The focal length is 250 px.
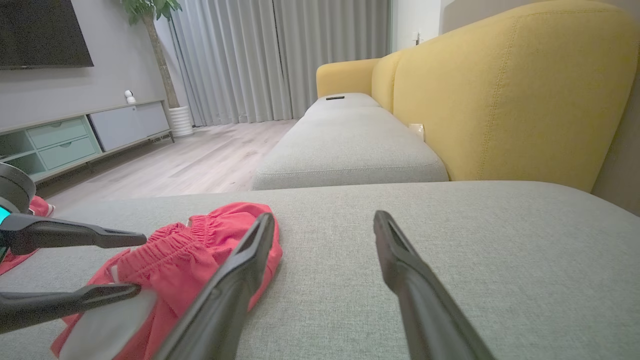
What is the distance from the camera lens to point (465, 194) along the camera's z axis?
15.43 inches

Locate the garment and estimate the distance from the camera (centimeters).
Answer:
(199,250), 20.7 centimeters

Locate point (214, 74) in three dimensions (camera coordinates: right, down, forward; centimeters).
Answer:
(-155.8, -185.5, 358.1)

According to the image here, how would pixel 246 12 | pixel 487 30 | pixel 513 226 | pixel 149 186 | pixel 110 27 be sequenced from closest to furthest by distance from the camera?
pixel 513 226, pixel 487 30, pixel 149 186, pixel 110 27, pixel 246 12

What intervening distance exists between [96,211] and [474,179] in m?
0.833

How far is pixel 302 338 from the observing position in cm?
19.6

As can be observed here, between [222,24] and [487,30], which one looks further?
[222,24]

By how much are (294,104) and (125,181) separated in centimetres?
252.1

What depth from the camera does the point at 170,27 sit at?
10.848 feet

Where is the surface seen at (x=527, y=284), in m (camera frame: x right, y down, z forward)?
(0.189, 0.077, 0.220)

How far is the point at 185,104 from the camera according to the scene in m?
3.691

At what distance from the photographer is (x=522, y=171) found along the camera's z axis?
0.550m

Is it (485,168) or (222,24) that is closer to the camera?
(485,168)

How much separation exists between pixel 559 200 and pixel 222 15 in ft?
13.685

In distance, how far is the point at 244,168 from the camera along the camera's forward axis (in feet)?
5.971

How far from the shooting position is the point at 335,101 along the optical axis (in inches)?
75.17

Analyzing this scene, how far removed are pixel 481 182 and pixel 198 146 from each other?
2.762 m

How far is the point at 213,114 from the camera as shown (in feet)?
12.632
